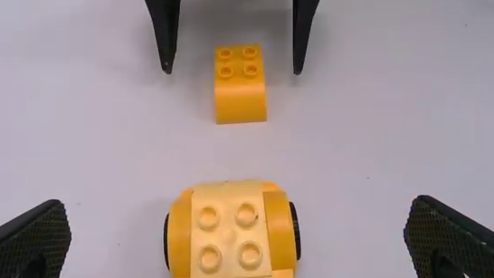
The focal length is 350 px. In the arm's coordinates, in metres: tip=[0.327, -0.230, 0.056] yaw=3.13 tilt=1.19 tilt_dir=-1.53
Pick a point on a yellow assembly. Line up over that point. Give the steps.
Yellow assembly: pixel (232, 231)
Spot straight below the gripper: (255, 271)
Gap right in the picture ≈ -0.008 m
Gap up in the picture ≈ 0.015 m
Picture right, in the arm's axes = (cos(yaw), sin(yaw)) = (cos(3.13), sin(3.13)) = (-1.000, 0.012)
Picture up, in the arm's axes = (-sin(yaw), cos(yaw)) = (-0.012, -1.000)
Move = gap right * picture right + gap up * picture up = -0.008 * (-1.000, 0.012) + 0.015 * (-0.012, -1.000) = (0.008, -0.015) m
Goal = tip + move = (0.327, -0.230) + (0.008, -0.015) = (0.335, -0.245) m
Distance to move = sqrt(0.008^2 + (-0.015)^2) = 0.017 m
Lined up to begin with (within 0.02 m)? 0.017 < 0.02, so yes
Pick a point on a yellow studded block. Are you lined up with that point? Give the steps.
Yellow studded block: pixel (240, 76)
Spot straight below the gripper: (255, 271)
Gap right in the picture ≈ -0.005 m
Gap up in the picture ≈ 0.115 m
Picture right, in the arm's axes = (cos(yaw), sin(yaw)) = (cos(3.13), sin(3.13)) = (-1.000, 0.012)
Picture up, in the arm's axes = (-sin(yaw), cos(yaw)) = (-0.012, -1.000)
Move = gap right * picture right + gap up * picture up = -0.005 * (-1.000, 0.012) + 0.115 * (-0.012, -1.000) = (0.004, -0.115) m
Goal = tip + move = (0.327, -0.230) + (0.004, -0.115) = (0.331, -0.345) m
Distance to move = sqrt(0.004^2 + (-0.115)^2) = 0.115 m
Lined up (within 0.02 m)? 0.115 >= 0.02, so no
